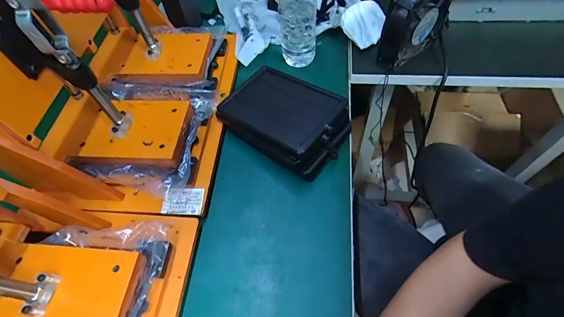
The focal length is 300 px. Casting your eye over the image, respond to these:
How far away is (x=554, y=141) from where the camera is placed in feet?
2.259

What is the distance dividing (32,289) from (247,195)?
0.246m

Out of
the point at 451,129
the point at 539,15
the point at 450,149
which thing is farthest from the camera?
the point at 451,129

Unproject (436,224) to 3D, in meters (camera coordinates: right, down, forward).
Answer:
(0.326, 0.139, 0.634)

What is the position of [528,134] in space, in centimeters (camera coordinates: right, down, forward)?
(85.1, -8.3, 103.7)

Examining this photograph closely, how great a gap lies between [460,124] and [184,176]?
1061 mm

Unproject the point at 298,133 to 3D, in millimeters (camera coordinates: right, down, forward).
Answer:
(23, -35, 422)

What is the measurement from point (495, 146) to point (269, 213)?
103.5 centimetres

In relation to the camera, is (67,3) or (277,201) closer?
(67,3)

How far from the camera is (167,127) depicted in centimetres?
42.3

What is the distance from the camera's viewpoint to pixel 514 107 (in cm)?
105.1

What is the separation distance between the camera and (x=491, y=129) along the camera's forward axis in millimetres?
1075

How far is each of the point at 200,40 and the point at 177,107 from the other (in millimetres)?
157

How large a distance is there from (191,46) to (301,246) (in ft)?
1.247

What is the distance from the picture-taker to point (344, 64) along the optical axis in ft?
1.884

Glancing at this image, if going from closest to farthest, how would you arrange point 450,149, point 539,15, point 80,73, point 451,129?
point 80,73, point 539,15, point 450,149, point 451,129

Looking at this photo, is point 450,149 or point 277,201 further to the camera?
point 450,149

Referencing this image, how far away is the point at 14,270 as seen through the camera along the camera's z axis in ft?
1.071

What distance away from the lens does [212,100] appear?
0.468 m

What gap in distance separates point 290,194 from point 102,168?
0.866ft

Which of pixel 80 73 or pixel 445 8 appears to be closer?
pixel 80 73

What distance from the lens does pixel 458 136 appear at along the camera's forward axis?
1.110 m

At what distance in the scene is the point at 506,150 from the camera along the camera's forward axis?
3.516ft
